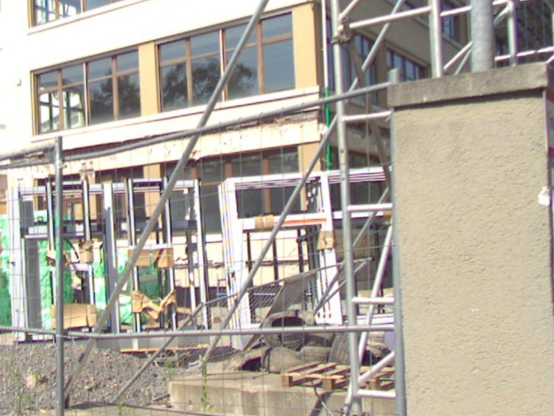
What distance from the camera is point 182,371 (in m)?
10.4

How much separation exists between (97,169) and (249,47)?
81.1 feet

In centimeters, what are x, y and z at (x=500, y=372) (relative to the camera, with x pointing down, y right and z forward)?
(135, 180, 733)

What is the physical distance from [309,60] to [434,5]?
69.5 feet

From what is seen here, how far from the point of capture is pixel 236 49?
16.1ft

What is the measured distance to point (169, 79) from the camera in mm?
34718

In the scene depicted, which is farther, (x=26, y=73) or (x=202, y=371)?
(x=26, y=73)

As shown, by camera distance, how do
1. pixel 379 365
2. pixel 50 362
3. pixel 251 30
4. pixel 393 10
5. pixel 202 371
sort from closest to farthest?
1. pixel 393 10
2. pixel 251 30
3. pixel 379 365
4. pixel 50 362
5. pixel 202 371

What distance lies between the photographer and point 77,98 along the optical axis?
3518 cm

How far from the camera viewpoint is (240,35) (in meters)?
4.81

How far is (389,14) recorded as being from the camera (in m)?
4.62

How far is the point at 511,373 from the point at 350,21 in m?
3.76

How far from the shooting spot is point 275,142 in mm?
25796

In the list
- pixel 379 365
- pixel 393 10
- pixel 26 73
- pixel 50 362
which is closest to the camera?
pixel 393 10

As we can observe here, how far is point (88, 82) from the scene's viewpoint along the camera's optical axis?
29412mm

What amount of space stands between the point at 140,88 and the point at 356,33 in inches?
1197

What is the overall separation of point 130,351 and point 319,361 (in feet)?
13.6

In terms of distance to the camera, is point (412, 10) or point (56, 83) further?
point (56, 83)

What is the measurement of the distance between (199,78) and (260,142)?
917 cm

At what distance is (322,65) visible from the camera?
84.7ft

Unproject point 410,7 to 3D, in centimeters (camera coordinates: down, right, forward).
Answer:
(-102, 66, 454)

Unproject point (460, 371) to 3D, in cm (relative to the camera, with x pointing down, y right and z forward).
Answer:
(131, 145, 713)

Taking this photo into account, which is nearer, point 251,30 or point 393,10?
point 393,10
